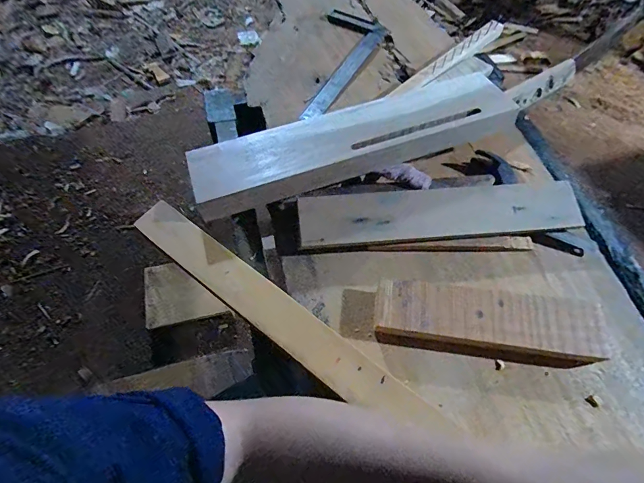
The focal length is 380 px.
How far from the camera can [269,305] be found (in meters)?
0.417

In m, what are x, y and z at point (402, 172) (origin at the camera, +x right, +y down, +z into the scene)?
(0.109, -0.094, 0.521)

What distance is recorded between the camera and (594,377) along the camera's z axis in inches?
16.65

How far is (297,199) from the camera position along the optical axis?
0.501 meters

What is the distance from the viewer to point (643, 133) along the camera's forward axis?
164.2cm

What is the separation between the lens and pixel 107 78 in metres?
1.704

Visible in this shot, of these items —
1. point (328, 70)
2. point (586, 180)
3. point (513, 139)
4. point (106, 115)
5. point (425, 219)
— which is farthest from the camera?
point (106, 115)

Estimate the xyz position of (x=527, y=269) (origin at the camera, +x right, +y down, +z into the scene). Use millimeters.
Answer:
(261, 35, 483)

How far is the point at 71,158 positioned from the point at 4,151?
1.197ft

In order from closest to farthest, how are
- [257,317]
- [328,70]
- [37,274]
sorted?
[257,317] → [328,70] → [37,274]

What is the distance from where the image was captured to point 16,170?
1.471 metres

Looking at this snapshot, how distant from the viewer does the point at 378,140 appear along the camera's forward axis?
0.510 meters

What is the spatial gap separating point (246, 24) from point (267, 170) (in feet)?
6.166

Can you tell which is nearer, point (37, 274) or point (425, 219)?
point (425, 219)

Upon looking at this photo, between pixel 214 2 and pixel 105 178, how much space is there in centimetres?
128.6

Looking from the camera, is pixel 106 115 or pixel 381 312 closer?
pixel 381 312

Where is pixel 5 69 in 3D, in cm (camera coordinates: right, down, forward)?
(-150.8, -82.1, 181.6)

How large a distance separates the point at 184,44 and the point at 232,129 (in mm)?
1572

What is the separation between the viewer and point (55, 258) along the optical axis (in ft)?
4.037

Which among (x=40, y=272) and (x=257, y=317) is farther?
(x=40, y=272)

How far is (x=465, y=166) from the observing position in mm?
580

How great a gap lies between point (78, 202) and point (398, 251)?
1.263 metres

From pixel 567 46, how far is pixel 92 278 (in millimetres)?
2338
